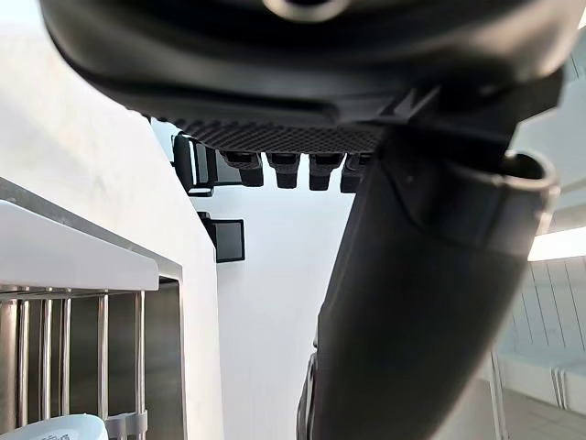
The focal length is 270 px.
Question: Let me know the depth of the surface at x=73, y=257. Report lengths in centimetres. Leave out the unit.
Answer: 12.1

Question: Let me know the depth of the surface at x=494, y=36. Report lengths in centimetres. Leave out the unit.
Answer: 3.6

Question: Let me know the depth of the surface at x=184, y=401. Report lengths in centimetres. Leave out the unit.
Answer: 38.2

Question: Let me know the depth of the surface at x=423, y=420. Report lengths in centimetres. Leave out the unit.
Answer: 6.1

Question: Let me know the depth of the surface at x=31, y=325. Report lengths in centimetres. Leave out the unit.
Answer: 18.1

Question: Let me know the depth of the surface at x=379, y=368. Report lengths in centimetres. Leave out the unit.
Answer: 5.8

